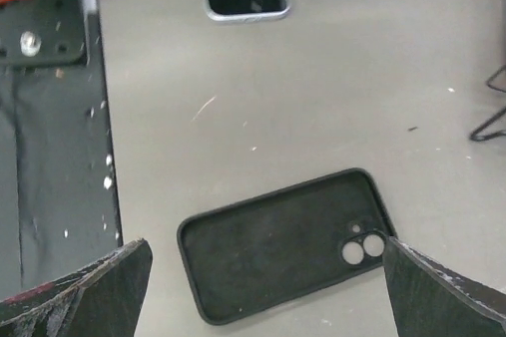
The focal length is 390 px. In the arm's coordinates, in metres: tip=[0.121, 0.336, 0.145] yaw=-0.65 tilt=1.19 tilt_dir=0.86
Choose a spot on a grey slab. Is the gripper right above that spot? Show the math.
Grey slab: pixel (384, 48)
Going straight down, the gripper lands at: (241, 281)
Error right in the image ≈ 0.118 m
Error up in the image ≈ 0.202 m
Image right, in the arm's axes = (cos(yaw), sin(yaw)) = (cos(-0.65), sin(-0.65)) = (0.796, -0.605)
Image up, in the arm's axes = (-sin(yaw), cos(yaw)) = (0.605, 0.796)
Move = error right × image right + error up × image up = 0.118 × (0.796, -0.605) + 0.202 × (0.605, 0.796) = (0.216, 0.089) m
New position = tip + move = (0.121, 0.336) + (0.216, 0.089) = (0.337, 0.425) m
Length of the move = √(0.216² + 0.089²) = 0.234 m
Lined up (within 0.02 m)? 0.234 ≥ 0.02, so no
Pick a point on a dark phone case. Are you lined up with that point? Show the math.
Dark phone case: pixel (264, 251)
Going straight down, the gripper lands at: (241, 281)
Error right in the image ≈ 0.016 m
Error up in the image ≈ 0.021 m
Image right, in the arm's axes = (cos(yaw), sin(yaw)) = (cos(-0.65), sin(-0.65)) = (0.796, -0.605)
Image up, in the arm's axes = (-sin(yaw), cos(yaw)) = (0.605, 0.796)
Move = error right × image right + error up × image up = 0.016 × (0.796, -0.605) + 0.021 × (0.605, 0.796) = (0.025, 0.007) m
New position = tip + move = (0.121, 0.336) + (0.025, 0.007) = (0.146, 0.343) m
Length of the move = √(0.025² + 0.007²) = 0.026 m
Lined up (within 0.02 m)? 0.026 ≥ 0.02, so no
